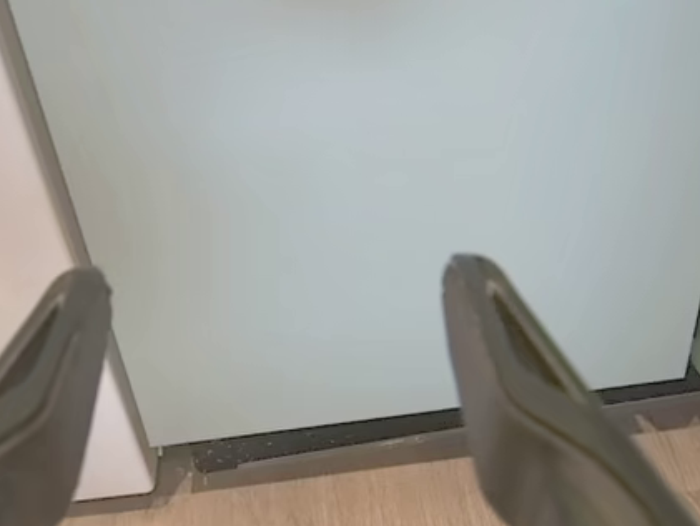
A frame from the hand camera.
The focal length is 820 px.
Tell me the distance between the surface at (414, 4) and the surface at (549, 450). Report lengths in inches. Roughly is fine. 15 inches
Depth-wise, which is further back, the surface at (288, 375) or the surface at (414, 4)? The surface at (288, 375)
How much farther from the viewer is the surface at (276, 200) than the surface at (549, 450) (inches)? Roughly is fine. 17 inches
